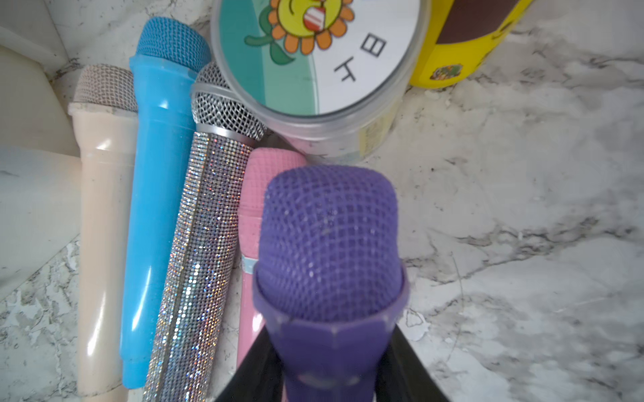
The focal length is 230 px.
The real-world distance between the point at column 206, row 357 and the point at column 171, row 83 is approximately 6.6 inches.
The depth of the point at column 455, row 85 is 6.2 inches.
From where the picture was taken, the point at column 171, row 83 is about 5.7 inches away.
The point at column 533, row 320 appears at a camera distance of 5.7 inches.
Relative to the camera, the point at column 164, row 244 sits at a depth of 5.9 inches.
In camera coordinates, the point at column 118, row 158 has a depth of 6.1 inches.
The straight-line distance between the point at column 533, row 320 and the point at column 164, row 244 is 9.6 inches.
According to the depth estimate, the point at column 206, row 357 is 5.9 inches from the camera.
